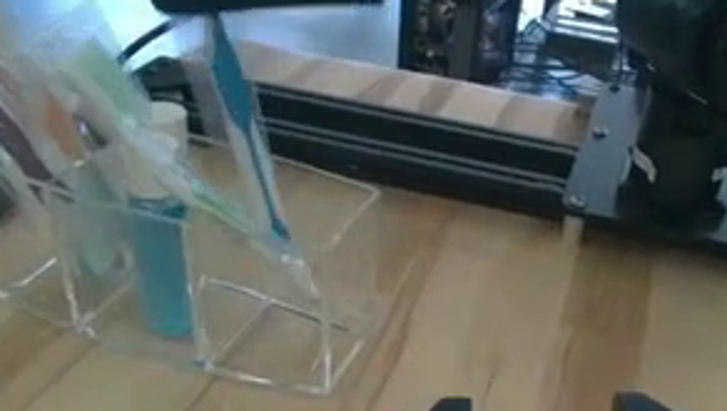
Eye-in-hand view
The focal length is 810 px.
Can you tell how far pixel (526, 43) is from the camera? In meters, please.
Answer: It's roughly 2.547 meters from the lens.
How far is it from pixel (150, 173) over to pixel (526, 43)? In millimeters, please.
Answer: Roughly 2340 millimeters.
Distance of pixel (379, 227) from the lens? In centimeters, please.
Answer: It's 47.5 centimeters away.
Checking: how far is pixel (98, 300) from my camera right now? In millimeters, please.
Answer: I'd say 397 millimeters.
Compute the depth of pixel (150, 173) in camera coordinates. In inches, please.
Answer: Pixel (150, 173) sits about 13.4 inches away.
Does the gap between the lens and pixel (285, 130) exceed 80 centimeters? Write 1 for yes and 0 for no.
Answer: 0
